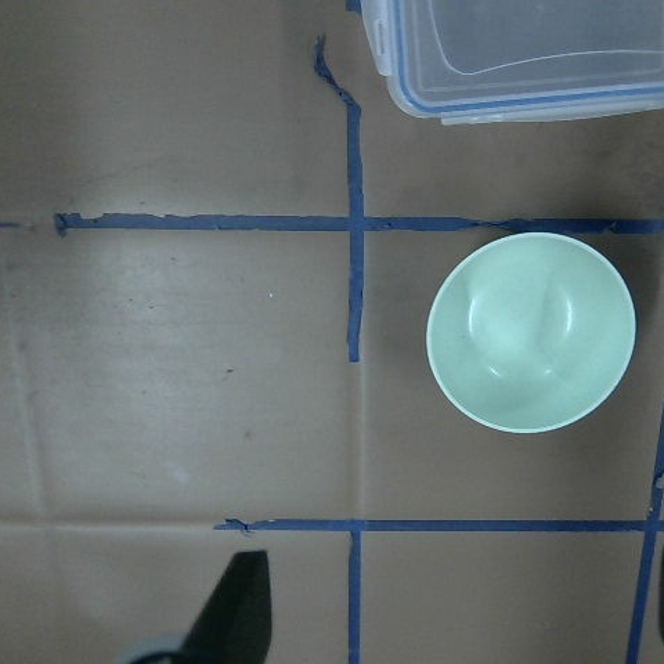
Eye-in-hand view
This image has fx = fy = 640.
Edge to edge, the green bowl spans 13.5 cm.
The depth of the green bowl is 46.3 cm.
